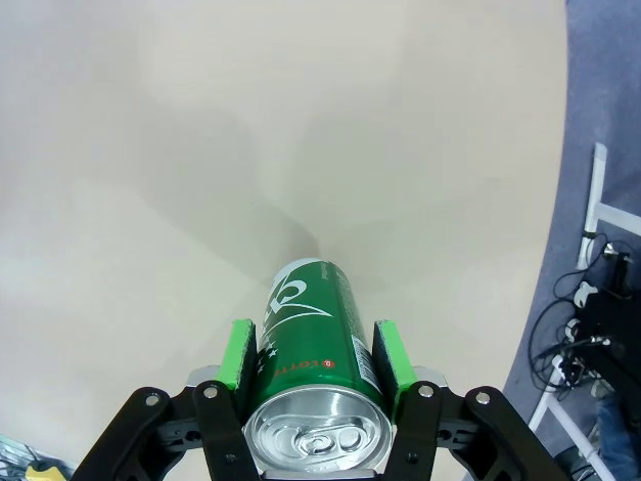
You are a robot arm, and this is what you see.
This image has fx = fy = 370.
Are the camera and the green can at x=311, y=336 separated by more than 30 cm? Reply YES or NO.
NO

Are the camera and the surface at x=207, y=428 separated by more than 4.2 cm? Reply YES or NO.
YES

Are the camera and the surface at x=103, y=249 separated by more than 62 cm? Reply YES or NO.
NO

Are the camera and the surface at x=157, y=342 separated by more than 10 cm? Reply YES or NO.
YES

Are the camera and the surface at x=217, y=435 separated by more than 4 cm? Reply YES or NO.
YES

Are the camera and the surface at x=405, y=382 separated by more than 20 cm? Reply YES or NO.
NO

